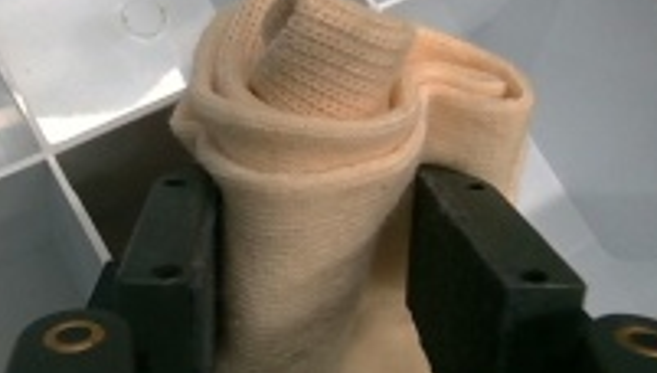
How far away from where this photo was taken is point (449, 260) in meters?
0.084

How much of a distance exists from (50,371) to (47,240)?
0.289ft

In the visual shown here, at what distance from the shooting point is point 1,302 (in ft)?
0.457

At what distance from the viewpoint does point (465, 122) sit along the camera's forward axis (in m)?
0.095

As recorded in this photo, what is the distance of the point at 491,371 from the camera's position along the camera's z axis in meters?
0.073

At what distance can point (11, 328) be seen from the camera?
0.455ft

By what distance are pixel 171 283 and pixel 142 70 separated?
10.8cm

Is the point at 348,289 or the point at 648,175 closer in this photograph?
the point at 348,289

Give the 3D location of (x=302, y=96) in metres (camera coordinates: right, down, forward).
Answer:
(-0.003, -0.011, 0.084)

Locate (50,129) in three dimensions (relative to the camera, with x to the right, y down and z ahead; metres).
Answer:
(-0.062, -0.013, 0.153)

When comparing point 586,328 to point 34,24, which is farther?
point 34,24

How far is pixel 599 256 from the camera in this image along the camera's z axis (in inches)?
7.60

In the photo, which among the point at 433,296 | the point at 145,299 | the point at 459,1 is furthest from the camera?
the point at 459,1

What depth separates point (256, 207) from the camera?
86mm

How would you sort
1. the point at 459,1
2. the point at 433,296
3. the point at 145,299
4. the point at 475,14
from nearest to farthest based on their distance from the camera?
the point at 145,299 → the point at 433,296 → the point at 459,1 → the point at 475,14

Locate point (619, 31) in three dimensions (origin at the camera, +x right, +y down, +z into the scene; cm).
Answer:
(6.3, -3.4, 16.3)

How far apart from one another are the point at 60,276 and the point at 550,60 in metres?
0.127

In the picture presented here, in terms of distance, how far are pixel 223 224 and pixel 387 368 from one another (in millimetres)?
32

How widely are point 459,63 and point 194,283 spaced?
4.9 cm

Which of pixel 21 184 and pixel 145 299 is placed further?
pixel 21 184

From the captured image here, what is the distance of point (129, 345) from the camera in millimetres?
63

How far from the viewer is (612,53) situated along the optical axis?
0.548ft

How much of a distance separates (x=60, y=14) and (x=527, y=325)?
13.4cm
